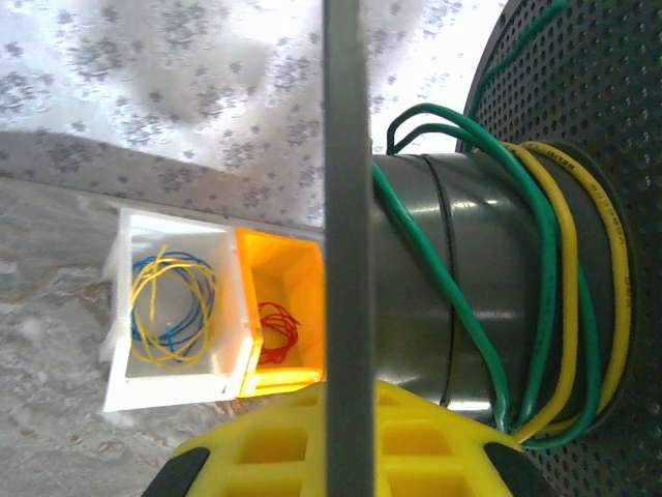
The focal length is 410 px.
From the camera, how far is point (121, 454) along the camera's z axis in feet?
1.15

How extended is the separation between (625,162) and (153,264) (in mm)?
413

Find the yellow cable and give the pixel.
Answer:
(569, 259)

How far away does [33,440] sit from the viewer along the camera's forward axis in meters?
0.32

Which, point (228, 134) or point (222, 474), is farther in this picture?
point (228, 134)

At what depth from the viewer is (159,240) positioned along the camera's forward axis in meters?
0.43

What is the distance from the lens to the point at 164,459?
1.205 feet

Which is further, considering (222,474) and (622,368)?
(622,368)

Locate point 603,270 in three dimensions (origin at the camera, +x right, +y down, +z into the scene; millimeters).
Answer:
(57, 5, 86)

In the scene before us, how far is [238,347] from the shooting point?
1.312 feet

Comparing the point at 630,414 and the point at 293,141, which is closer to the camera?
the point at 630,414

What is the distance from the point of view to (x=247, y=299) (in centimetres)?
42.3

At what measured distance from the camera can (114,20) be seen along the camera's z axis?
346mm

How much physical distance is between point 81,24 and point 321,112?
0.25 m

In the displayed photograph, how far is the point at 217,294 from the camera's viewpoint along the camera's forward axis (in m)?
0.45

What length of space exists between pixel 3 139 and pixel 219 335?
29.5cm

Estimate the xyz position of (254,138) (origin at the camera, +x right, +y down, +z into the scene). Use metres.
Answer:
(-0.100, -0.137, 0.501)

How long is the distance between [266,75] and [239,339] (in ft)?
0.91

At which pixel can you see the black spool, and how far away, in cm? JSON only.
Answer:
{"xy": [434, 280], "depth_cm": 8.5}
